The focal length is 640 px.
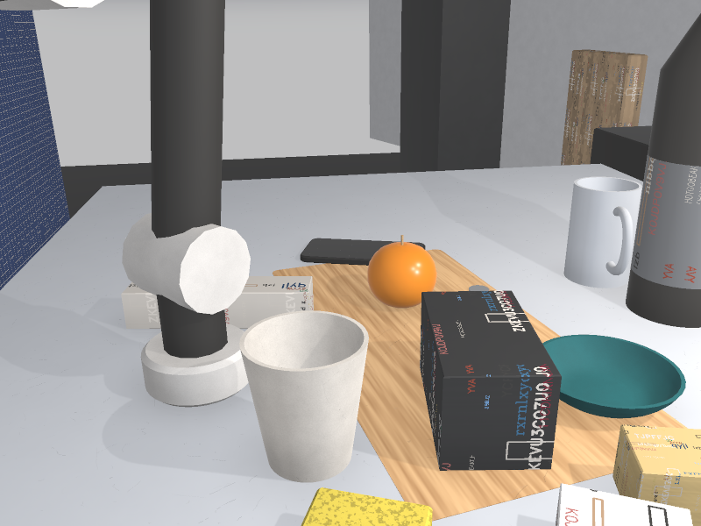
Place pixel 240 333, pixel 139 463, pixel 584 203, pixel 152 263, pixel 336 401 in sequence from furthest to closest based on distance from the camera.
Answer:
pixel 584 203 > pixel 240 333 > pixel 152 263 > pixel 139 463 > pixel 336 401

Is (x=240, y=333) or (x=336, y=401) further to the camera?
(x=240, y=333)

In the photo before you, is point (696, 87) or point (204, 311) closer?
point (204, 311)

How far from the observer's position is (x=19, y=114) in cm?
99.2

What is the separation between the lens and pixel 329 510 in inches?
13.93

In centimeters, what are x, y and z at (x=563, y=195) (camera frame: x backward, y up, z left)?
(-106.0, 11.1, -35.5)

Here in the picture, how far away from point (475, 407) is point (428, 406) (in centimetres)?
8.0

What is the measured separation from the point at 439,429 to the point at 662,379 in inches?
7.86

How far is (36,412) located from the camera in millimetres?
494

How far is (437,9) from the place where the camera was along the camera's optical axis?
1.83 metres

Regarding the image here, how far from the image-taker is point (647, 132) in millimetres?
1803

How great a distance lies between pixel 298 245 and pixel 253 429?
40.9 centimetres

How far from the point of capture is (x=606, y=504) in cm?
34.9

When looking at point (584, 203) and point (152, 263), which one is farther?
point (584, 203)

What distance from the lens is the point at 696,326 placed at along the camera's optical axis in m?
0.61

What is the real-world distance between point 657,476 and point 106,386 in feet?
1.35

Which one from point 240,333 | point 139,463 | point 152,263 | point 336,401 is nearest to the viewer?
point 336,401

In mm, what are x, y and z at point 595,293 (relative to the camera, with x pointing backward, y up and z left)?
(-687, -33, -264)

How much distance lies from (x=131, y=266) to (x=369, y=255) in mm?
353

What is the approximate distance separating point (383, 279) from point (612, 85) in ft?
5.34

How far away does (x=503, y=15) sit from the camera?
181.0cm

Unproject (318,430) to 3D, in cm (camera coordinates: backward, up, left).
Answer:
(-39.3, -10.3, 2.0)

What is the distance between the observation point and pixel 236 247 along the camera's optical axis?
0.48 meters
